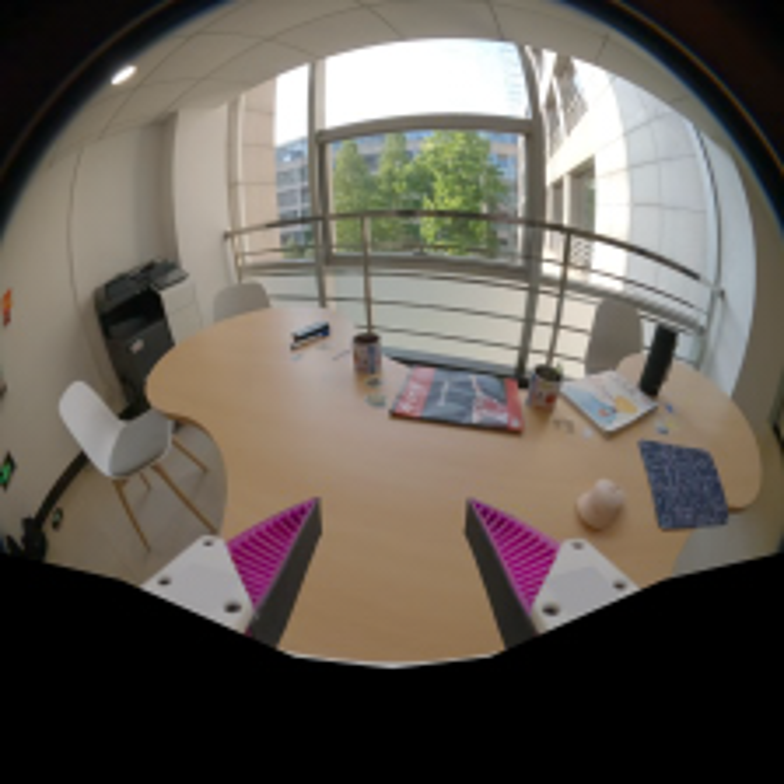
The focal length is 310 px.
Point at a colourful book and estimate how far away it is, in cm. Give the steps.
Pixel: (456, 397)
Endpoints: (399, 391), (521, 406)
Span in pixels = √((521 − 399)² + (406 − 391)²) = 123 px
Actual span ≈ 28.3 cm
Depth = focal length × actual span / span in pixels = 310 × 28.3 / 123 = 71.3 cm
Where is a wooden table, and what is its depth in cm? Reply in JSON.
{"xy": [386, 474], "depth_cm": 51.3}
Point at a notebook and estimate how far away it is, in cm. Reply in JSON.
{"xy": [610, 400], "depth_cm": 63.6}
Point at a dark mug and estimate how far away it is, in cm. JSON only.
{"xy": [544, 386], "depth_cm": 60.0}
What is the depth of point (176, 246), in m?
1.705
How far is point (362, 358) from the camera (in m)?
0.775
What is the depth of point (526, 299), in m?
1.769
